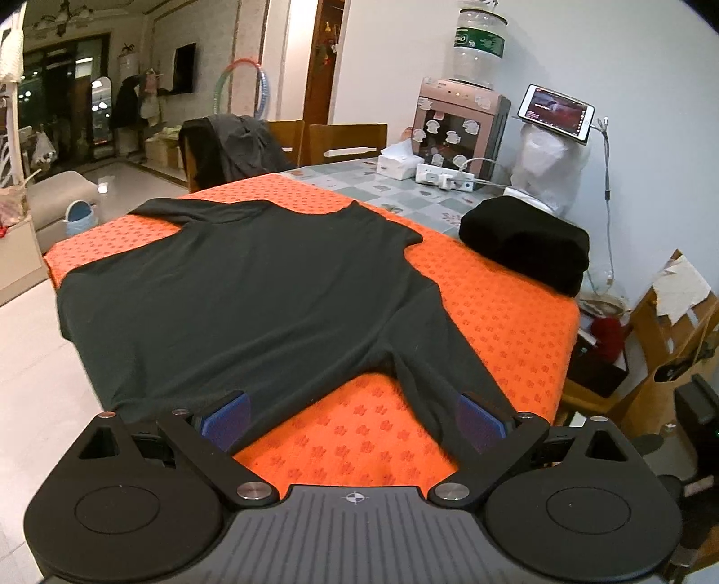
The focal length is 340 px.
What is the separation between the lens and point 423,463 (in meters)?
0.261

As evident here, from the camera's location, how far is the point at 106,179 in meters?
3.232

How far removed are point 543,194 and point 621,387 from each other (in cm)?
65.2

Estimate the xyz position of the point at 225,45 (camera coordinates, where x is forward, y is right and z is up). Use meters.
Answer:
(2.506, -1.352, 2.813)

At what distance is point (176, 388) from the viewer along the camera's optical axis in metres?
0.268

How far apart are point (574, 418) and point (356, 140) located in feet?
3.818

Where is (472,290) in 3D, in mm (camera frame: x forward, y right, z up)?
(494, 179, 34)

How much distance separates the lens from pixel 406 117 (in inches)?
47.83

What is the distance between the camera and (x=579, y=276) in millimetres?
482

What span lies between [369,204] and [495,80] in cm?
79.4

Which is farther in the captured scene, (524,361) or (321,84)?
(321,84)

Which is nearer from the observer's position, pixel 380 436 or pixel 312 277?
pixel 380 436

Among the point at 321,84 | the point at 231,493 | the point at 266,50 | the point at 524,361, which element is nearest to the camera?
the point at 231,493

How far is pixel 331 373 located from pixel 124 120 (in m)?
5.403

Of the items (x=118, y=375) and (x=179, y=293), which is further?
(x=179, y=293)

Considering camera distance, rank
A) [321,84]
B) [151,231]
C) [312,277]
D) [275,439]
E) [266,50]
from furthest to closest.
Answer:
[321,84], [266,50], [151,231], [312,277], [275,439]

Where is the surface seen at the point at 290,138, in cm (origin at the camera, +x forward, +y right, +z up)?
(104.0, -22.2, 60.5)

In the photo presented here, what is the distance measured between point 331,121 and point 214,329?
1448mm

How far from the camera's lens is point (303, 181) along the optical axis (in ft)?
2.644

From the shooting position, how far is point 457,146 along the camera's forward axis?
96.4cm

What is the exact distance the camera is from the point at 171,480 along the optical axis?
0.057 meters

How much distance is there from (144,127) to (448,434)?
534.0cm

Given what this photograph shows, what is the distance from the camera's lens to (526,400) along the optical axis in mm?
331
